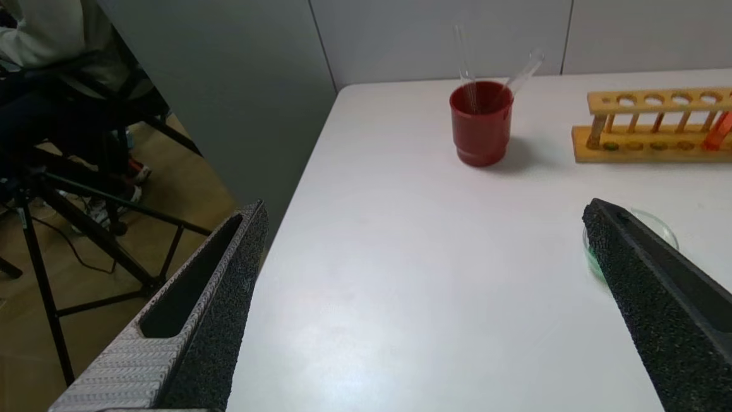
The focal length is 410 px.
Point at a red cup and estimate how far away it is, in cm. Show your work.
Location: (480, 127)
Edge pixels: (479, 81), (487, 164)
Span in the image = sqrt((487 - 479)^2 + (164 - 81)^2) = 83 px
True span ≈ 11.3 cm
Distance from the camera = focal length * true span / span in the image = 410 * 11.3 / 83 = 55.8 cm
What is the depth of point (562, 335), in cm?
40.2
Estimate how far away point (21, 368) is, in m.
1.416
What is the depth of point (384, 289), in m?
0.469
